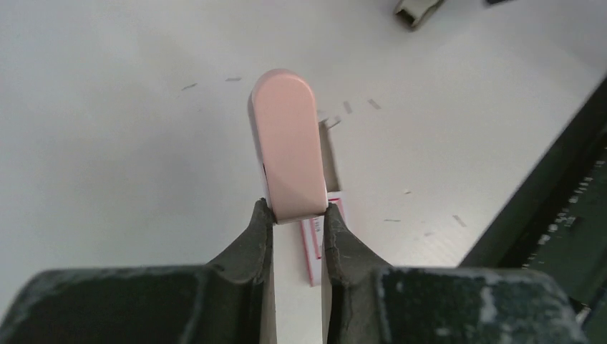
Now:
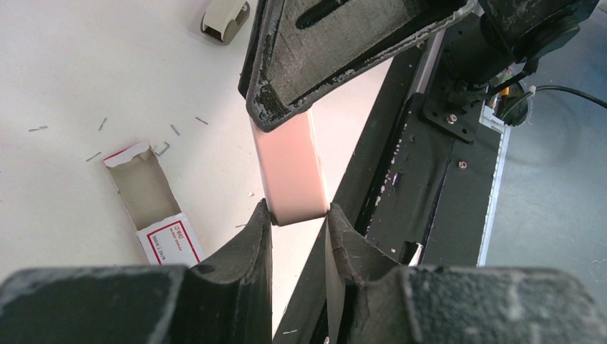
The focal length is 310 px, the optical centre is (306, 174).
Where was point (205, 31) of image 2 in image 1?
[397, 13]
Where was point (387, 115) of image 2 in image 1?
[577, 145]
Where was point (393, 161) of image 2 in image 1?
[573, 200]
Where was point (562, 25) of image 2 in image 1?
moved
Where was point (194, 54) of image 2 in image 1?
[381, 35]
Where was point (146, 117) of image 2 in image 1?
[325, 88]
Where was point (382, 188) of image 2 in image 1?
[552, 227]
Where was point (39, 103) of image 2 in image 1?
[239, 56]
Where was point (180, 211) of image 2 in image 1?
[340, 189]
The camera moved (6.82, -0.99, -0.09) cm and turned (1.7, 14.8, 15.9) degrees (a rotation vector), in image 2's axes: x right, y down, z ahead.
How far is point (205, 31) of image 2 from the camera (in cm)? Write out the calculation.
In image 1: (397, 13)
Lens distortion: small
Without the rotation = (397, 13) rotated by (-1.7, -14.8, -15.9) degrees = (271, 21)
Shift in x = 271 - 205 = 66 px
Pixels from centre = 271 - 306 = -35 px
Depth = (focal length · move right - pixels from centre · move ahead) / shift = (310 · 6.82 - (-35) · (-0.09)) / 66 = (2114.2 - 3.15) / 66 = 2111.05 / 66 = 32.0 cm
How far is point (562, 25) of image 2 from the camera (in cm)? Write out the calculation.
In image 1: it moved, so can't triangulate
Estimated depth ≈ 25.9 cm
